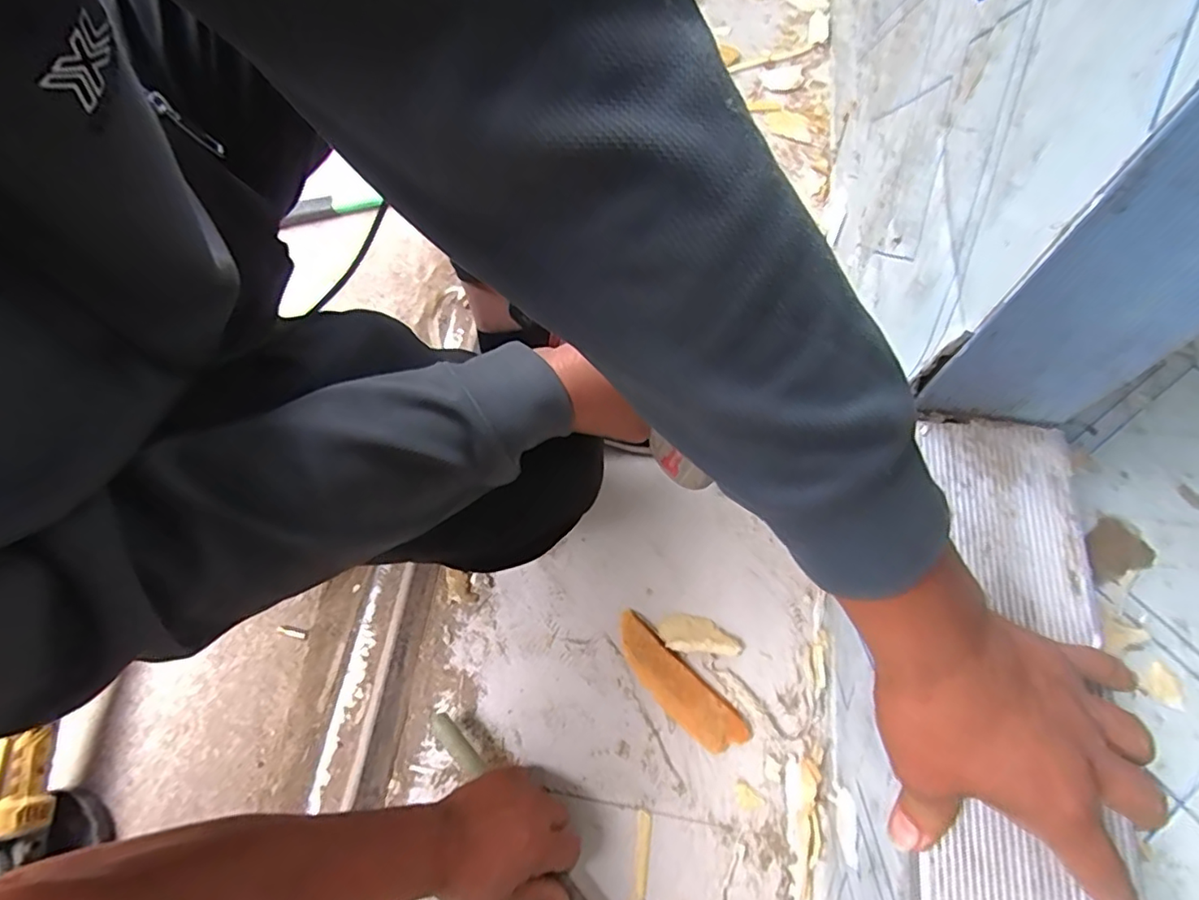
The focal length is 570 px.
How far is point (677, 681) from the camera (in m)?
0.512
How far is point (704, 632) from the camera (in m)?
0.527
